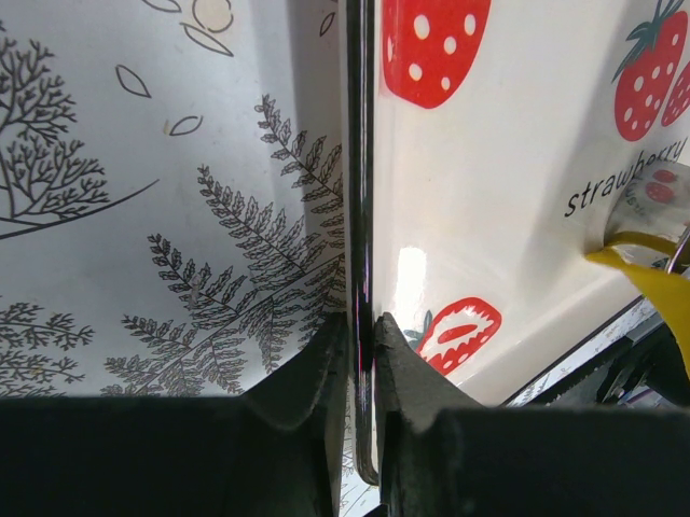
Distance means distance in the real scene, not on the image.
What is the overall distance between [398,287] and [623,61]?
119 mm

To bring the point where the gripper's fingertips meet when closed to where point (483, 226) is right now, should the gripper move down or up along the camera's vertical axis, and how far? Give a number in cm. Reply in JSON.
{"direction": "up", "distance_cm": 3.2}

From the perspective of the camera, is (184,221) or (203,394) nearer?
(184,221)

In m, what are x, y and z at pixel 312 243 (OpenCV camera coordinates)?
(-0.009, -0.004, 0.127)

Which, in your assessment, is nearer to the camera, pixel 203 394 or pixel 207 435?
pixel 207 435

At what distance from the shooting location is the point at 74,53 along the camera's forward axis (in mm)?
77

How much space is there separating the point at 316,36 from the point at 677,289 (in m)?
0.189

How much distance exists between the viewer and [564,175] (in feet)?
0.598

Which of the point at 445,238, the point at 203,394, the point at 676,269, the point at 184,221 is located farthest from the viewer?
the point at 676,269

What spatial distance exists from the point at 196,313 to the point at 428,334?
0.314 ft

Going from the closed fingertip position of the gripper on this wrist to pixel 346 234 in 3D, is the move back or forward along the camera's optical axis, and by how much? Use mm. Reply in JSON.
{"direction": "back", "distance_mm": 20}

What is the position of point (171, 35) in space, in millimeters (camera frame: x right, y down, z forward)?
(-31, -40, 83)

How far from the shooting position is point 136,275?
4.03 inches

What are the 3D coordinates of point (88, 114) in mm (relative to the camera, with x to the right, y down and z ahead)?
(-44, -25, 82)

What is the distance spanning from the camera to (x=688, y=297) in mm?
191

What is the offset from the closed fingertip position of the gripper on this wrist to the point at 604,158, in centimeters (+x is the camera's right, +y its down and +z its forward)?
(10.8, -6.4, 4.6)

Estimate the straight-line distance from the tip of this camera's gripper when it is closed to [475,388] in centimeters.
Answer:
11.8

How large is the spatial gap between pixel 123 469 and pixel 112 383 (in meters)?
0.092

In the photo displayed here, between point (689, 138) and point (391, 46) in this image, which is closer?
point (391, 46)

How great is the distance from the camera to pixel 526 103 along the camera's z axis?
0.146m

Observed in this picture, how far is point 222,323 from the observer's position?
0.123 m

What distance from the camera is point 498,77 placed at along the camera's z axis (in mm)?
132

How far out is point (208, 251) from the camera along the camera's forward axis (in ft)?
0.360

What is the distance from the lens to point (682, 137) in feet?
0.773

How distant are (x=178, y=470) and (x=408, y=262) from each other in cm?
12.4

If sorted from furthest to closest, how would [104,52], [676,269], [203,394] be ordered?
[676,269] > [203,394] > [104,52]

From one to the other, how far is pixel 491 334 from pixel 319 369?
0.469ft
